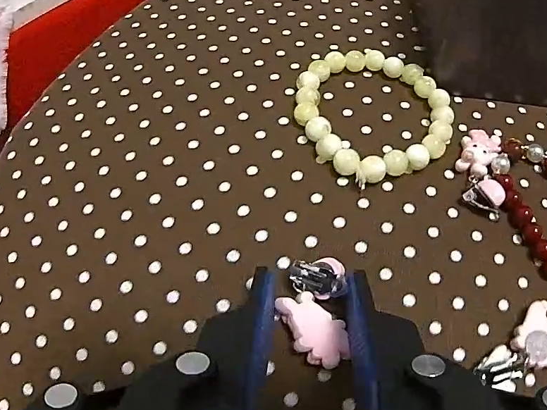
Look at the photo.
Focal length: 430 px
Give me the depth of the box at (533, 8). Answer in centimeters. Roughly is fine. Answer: 14 cm
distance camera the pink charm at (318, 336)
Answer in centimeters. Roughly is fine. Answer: 12 cm
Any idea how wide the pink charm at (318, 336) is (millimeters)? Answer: 14 mm
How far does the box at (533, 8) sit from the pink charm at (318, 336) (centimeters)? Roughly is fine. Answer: 14 cm
